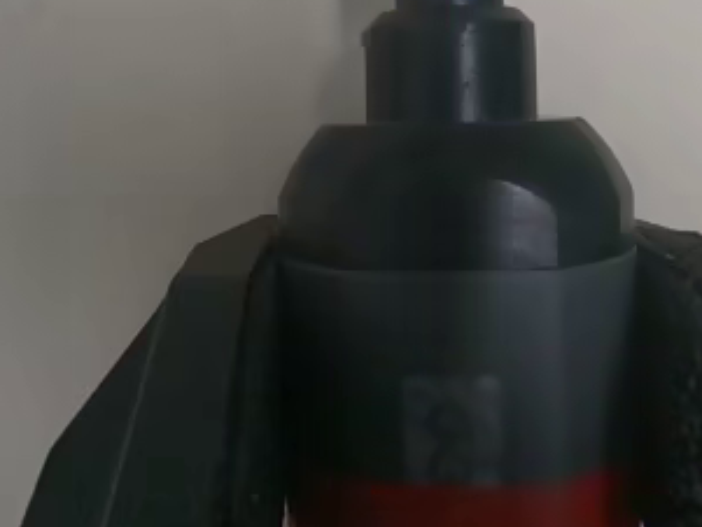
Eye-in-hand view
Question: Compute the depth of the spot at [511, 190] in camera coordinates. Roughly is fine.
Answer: around 76 mm

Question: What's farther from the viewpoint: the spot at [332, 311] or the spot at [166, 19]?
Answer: the spot at [166, 19]

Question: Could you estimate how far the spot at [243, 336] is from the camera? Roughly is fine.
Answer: around 74 mm

